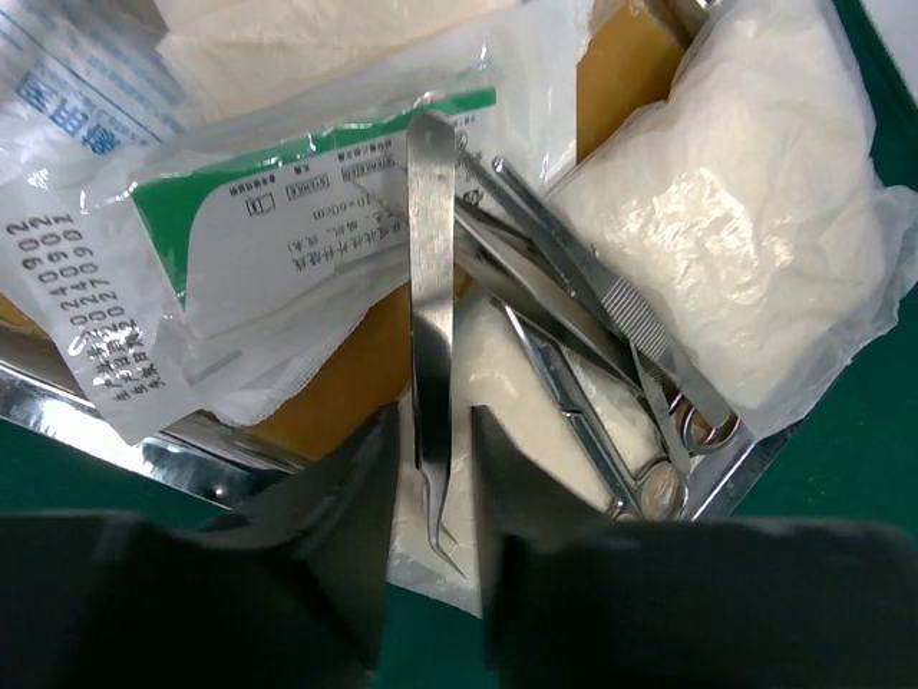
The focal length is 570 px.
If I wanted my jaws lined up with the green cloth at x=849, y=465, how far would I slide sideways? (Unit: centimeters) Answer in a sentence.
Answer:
To be in line with the green cloth at x=849, y=465, the fingertips should slide 17.5 cm to the right.
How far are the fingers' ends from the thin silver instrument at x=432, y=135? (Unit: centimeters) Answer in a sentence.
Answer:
The distance separating the thin silver instrument at x=432, y=135 from the fingertips is 7.1 cm.
